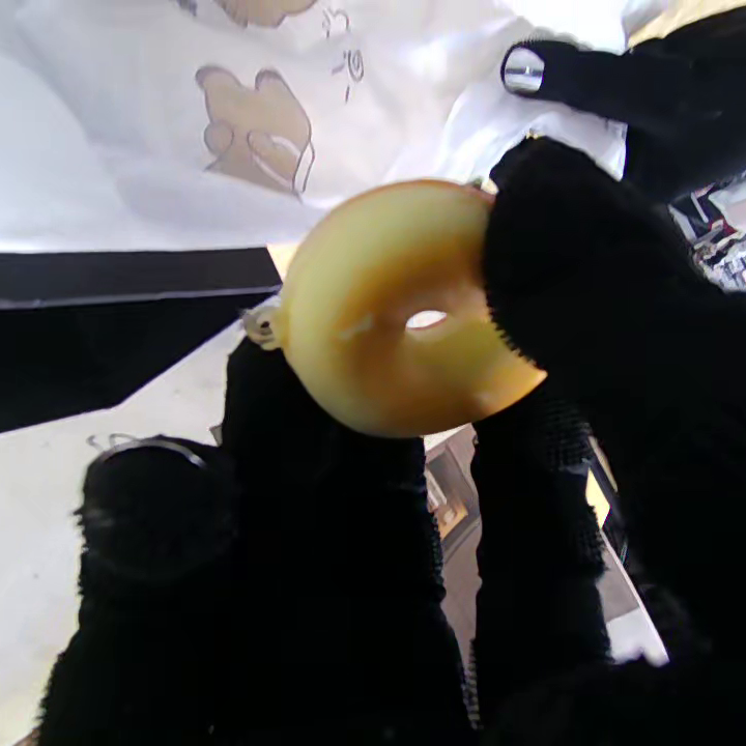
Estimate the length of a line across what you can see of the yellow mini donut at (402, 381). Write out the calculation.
Actual span ≈ 4.3 cm
Edges: (350, 200), (422, 434)
Apparent span = sqrt((422 - 350)^2 + (434 - 200)^2) = 245 px
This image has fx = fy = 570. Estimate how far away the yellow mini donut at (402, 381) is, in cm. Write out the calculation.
Depth = focal length * actual span / apparent span = 570 * 4.3 / 245 = 10.0 cm
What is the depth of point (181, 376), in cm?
64.3
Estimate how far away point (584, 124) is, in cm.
22.9
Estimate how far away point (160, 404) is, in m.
0.604
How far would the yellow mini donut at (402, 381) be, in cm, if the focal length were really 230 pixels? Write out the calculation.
Depth = focal length * actual span / apparent span = 230 * 4.3 / 245 = 4.0 cm
